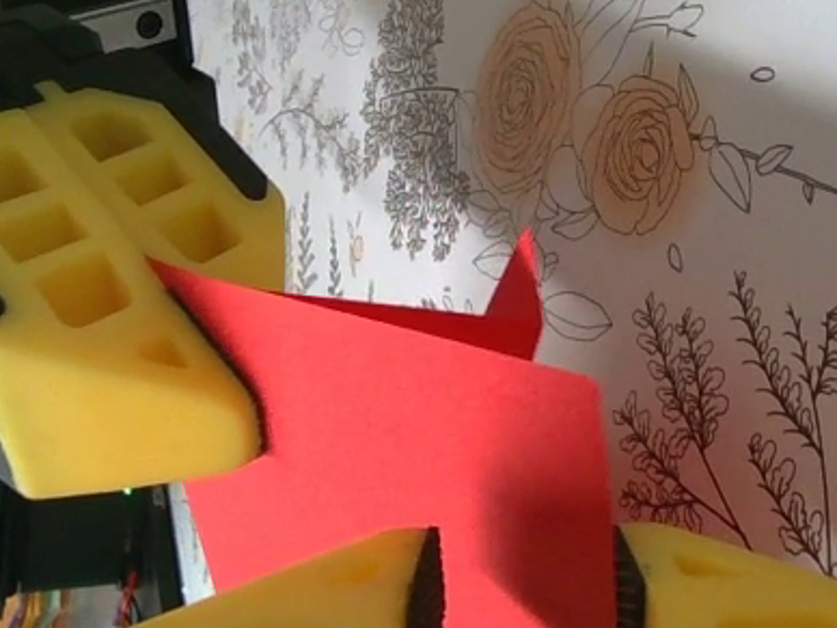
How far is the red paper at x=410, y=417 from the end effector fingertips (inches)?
0.8
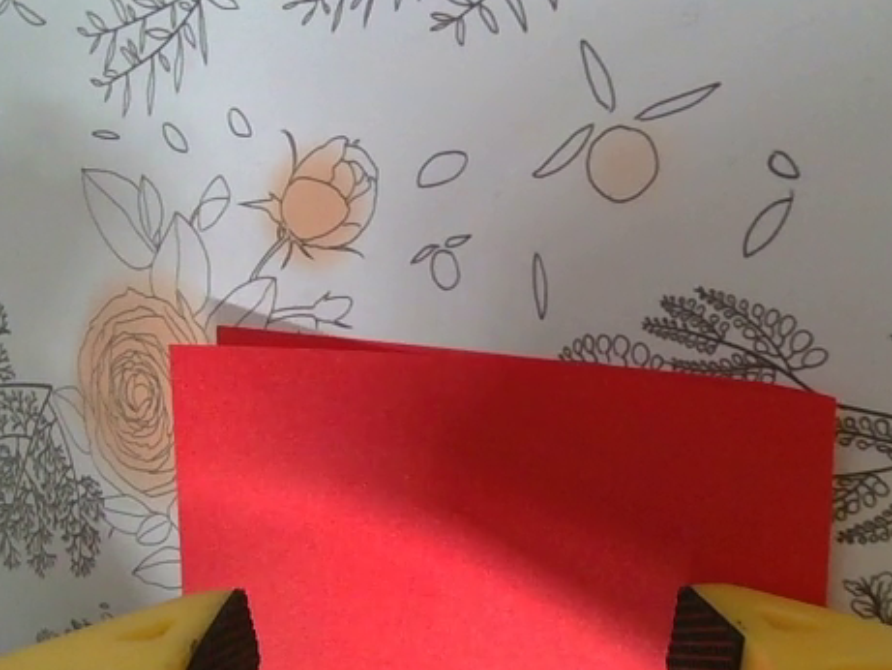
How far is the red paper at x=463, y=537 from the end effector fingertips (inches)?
0.6
